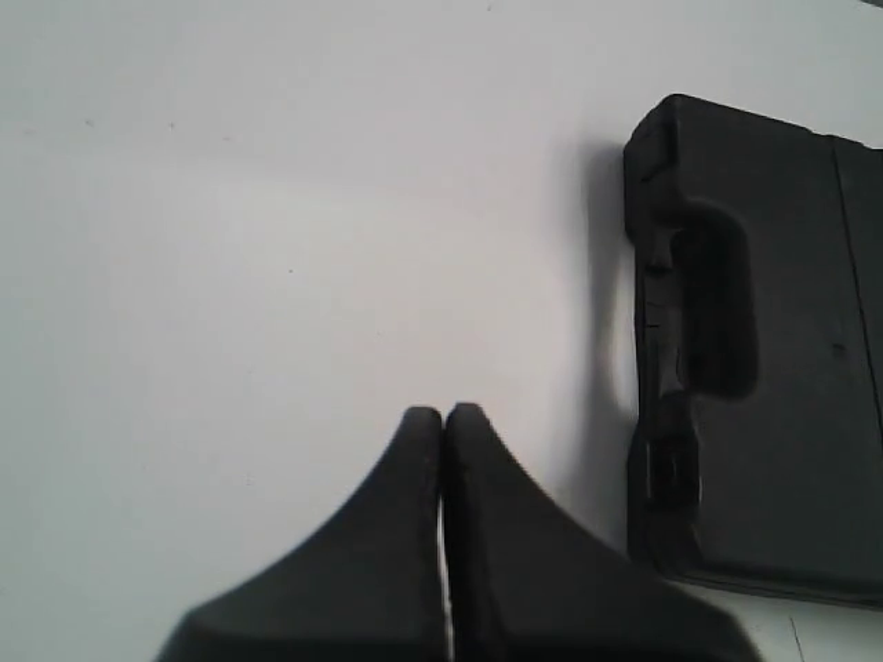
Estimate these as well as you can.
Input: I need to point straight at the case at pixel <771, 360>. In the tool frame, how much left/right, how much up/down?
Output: 16.7 centimeters to the right; 7.9 centimeters down
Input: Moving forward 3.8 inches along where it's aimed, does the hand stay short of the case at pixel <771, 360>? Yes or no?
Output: yes
